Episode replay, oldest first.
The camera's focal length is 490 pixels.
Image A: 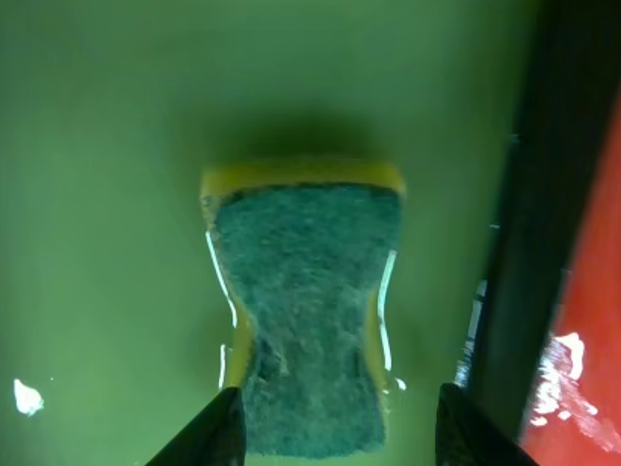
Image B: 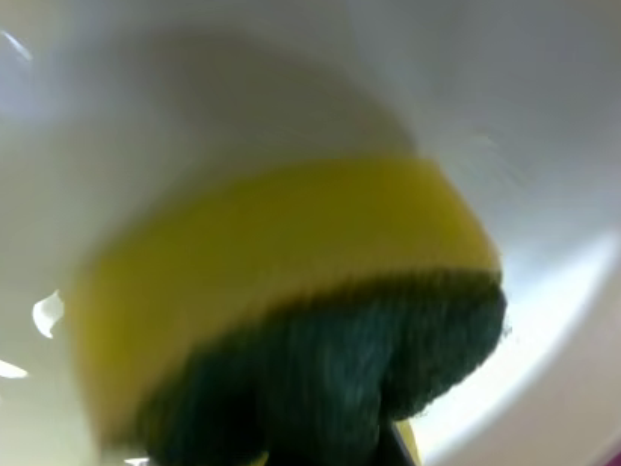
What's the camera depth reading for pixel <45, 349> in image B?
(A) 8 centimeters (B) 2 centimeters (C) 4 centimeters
(A) 8 centimeters

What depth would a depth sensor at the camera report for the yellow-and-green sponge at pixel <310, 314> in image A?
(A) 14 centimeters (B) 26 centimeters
(A) 14 centimeters

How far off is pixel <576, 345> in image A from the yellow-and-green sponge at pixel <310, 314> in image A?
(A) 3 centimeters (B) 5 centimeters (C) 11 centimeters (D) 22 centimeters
(C) 11 centimeters

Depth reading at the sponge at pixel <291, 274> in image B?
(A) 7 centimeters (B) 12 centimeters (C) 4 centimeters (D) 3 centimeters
(A) 7 centimeters

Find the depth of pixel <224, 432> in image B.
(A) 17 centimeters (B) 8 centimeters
(B) 8 centimeters

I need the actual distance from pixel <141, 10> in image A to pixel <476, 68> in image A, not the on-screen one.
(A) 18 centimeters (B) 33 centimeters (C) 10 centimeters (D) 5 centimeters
(C) 10 centimeters

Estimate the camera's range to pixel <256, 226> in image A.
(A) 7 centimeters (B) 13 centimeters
(B) 13 centimeters

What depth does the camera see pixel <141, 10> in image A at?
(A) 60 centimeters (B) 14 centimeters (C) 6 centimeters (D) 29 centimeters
(B) 14 centimeters

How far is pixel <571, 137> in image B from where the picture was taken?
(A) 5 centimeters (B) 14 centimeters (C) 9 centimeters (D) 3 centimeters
(C) 9 centimeters

